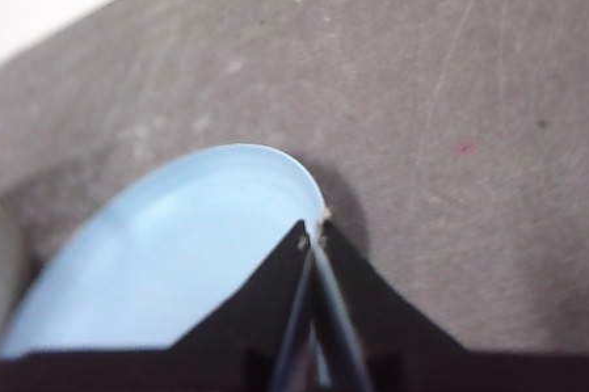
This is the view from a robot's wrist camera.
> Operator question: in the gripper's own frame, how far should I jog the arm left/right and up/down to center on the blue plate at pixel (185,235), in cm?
7.4 to the left, then 11.4 down
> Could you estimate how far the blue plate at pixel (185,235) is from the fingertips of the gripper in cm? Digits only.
22.7
